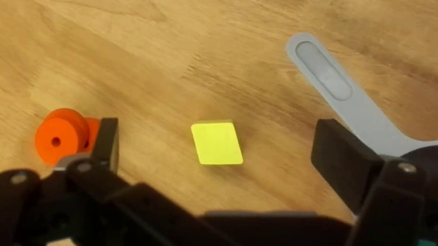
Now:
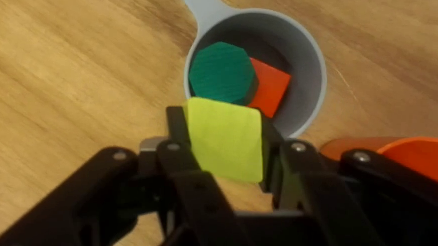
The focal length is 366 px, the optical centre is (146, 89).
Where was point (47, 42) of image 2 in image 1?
[186, 155]
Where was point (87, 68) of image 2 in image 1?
[231, 181]
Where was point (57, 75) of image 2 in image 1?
[200, 189]
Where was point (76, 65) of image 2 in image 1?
[219, 178]
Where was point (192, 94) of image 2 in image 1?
hidden
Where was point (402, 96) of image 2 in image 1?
out of view
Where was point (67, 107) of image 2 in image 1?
hidden
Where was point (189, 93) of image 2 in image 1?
hidden
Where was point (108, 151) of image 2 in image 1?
on the gripper
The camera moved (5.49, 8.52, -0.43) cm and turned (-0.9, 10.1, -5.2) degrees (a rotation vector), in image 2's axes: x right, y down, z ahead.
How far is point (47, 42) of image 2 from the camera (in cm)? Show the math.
Match in image 1: (186, 155)
Lens distortion: small
With the camera's turn undone = (186, 155) rotated by (0.9, -10.1, 5.2) degrees = (115, 149)
Parallax in y = 149 - 42 = 107 px
Pixels from centre = 149 - 89 = 60 px
Depth = (focal length * move down - pixels from centre * move ahead) / parallax = (366 * 8.52 - 60 * (-0.43)) / 107 = (3118.32 - (-25.8)) / 107 = 3144.12 / 107 = 29.4 cm
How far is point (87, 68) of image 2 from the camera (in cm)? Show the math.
Match in image 1: (231, 181)
Lens distortion: small
With the camera's turn undone = (231, 181) rotated by (0.9, -10.1, 5.2) degrees = (157, 177)
Parallax in y = 177 - 68 = 109 px
Pixels from centre = 177 - 89 = 88 px
Depth = (focal length * move down - pixels from centre * move ahead) / parallax = (366 * 8.52 - 88 * (-0.43)) / 109 = (3118.32 - (-37.84)) / 109 = 3156.16 / 109 = 29.0 cm
